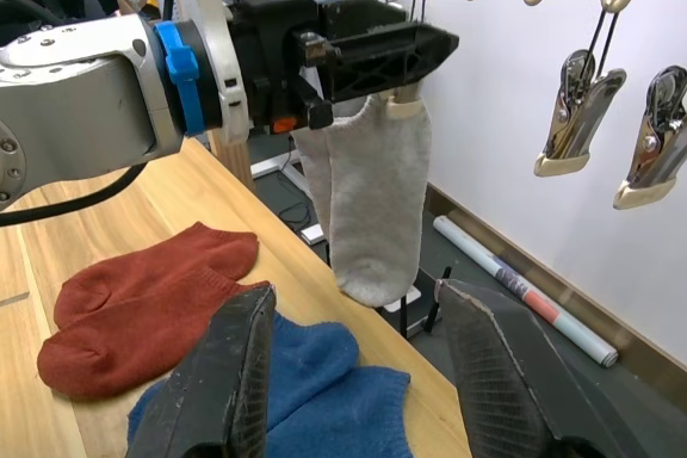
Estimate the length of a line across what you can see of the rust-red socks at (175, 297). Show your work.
True span ~ 19.3 cm
Edges: (37, 361), (256, 260)
Span in pixels = sqrt((256 - 37)**2 + (361 - 260)**2) = 241 px
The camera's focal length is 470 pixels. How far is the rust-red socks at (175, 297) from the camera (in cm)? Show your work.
Distance from the camera = focal length * true span / span in pixels = 470 * 19.3 / 241 = 37.6 cm
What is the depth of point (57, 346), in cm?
36.7
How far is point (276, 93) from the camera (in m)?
0.211
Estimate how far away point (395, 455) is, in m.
0.287
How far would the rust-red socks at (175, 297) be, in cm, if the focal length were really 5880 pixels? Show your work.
Distance from the camera = focal length * true span / span in pixels = 5880 * 19.3 / 241 = 470.9 cm
